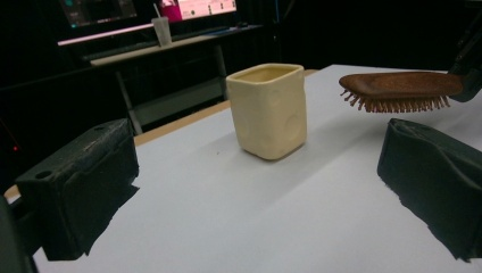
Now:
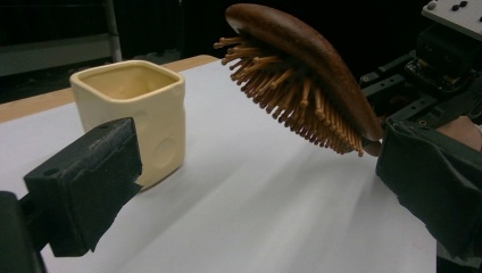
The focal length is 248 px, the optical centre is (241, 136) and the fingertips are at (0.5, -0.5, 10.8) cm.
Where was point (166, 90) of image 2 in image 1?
[292, 74]
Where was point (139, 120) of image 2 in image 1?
[274, 96]
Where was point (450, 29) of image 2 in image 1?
out of view
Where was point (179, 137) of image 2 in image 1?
[302, 115]
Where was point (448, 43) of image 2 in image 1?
out of view
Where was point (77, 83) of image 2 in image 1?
[232, 80]
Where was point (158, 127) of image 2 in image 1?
[287, 104]
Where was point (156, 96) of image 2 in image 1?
[285, 78]
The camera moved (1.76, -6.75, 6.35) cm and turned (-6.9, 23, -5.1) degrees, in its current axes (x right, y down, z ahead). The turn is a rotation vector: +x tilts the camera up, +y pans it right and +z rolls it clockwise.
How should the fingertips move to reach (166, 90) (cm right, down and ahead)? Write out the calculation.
Match in image 1: (292, 74)
Lens distortion: small
With the camera's turn undone = (292, 74) rotated by (6.9, -23, 5.1) degrees = (198, 42)
Parallax in y = 42 - 90 = -48 px
Pixels from centre = 42 - 136 = -94 px
Depth = (focal length * move down - pixels from centre * move ahead) / parallax = (248 * (-6.75) - (-94) * 6.35) / (-48) = (-1674 - (-596.9)) / (-48) = -1077.1 / (-48) = 22.4 cm
Right of the camera = (x - centre x) * depth / focal length = (166 - 241) * 22.4 / 248 = -6.8 cm
Down from the camera = (y - centre y) * depth / focal length = (90 - 136) * 22.4 / 248 = -4.2 cm
From the fingertips = (right, down, depth) - fingertips = (-6.8, -4.2, 22.4) - (0.5, -0.5, 10.8) = (-7.3, -3.7, 11.6) cm
Between the fingers? no
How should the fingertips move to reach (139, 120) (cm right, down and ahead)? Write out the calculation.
Match in image 1: (274, 96)
Lens distortion: small
With the camera's turn undone = (274, 96) rotated by (6.9, -23, 5.1) degrees = (177, 61)
Parallax in y = 61 - 120 = -59 px
Pixels from centre = 61 - 136 = -75 px
Depth = (focal length * move down - pixels from centre * move ahead) / parallax = (248 * (-6.75) - (-75) * 6.35) / (-59) = (-1674 - (-476.25)) / (-59) = -1197.75 / (-59) = 20.3 cm
Right of the camera = (x - centre x) * depth / focal length = (139 - 241) * 20.3 / 248 = -8.3 cm
Down from the camera = (y - centre y) * depth / focal length = (120 - 136) * 20.3 / 248 = -1.3 cm
From the fingertips = (right, down, depth) - fingertips = (-8.3, -1.3, 20.3) - (0.5, -0.5, 10.8) = (-8.8, -0.8, 9.5) cm
Between the fingers? no
